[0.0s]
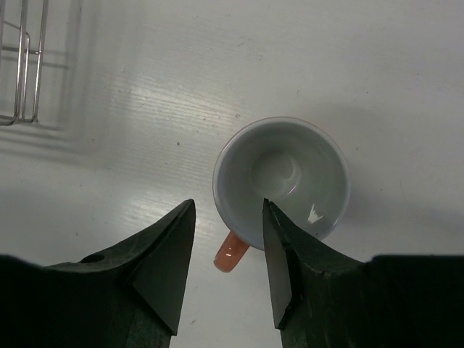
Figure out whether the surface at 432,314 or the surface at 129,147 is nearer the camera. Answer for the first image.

surface at 432,314

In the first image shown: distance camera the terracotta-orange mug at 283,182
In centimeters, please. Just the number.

27.0

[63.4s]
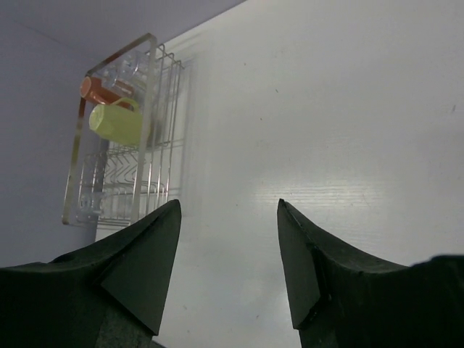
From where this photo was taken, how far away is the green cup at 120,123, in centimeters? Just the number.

60.6

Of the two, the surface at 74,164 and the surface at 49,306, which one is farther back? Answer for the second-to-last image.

surface at 74,164

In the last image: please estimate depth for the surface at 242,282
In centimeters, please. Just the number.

46.6

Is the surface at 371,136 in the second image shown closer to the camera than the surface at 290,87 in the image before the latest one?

nope

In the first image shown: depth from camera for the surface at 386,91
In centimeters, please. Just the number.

25.9

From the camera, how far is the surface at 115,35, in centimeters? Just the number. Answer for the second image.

73.6

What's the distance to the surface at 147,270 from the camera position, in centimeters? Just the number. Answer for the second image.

10.0

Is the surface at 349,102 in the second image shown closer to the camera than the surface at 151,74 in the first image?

nope

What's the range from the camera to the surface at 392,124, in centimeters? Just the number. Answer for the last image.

36.6

